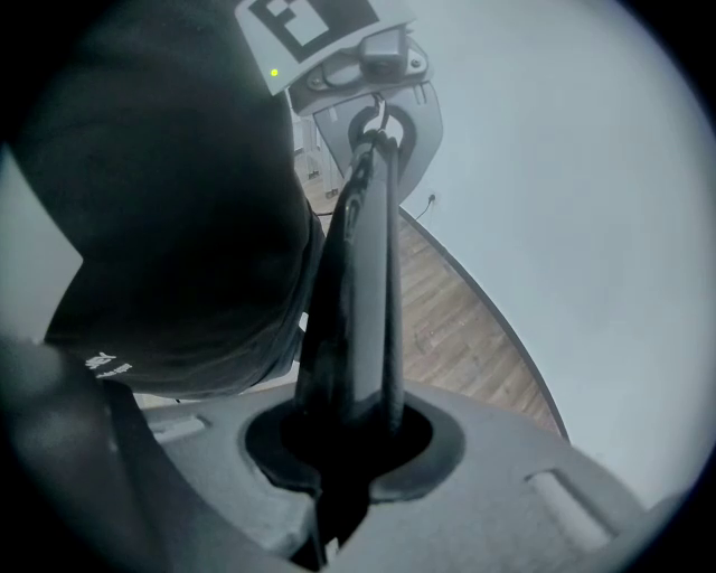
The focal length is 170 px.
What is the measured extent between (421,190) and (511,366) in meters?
1.33

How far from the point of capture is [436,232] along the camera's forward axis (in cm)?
111.8

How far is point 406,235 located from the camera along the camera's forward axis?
1271 mm

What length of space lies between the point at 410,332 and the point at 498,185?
3.009 feet

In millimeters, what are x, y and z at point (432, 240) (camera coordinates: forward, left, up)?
(1179, -530, 362)

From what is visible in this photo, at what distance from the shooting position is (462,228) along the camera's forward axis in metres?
0.92

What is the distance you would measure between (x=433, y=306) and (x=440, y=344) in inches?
9.54

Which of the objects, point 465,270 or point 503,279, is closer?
point 503,279

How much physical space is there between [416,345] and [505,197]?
0.91 meters

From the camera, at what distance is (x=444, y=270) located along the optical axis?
113.4 cm

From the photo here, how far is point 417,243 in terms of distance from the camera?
1.23 meters

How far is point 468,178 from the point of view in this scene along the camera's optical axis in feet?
2.32

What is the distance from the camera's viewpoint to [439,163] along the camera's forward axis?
0.80 meters

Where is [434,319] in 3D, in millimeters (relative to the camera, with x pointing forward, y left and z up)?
(1005, -461, -192)

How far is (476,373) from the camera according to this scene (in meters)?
0.85

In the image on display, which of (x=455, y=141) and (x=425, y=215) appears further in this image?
(x=425, y=215)

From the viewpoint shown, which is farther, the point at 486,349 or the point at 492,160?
the point at 486,349
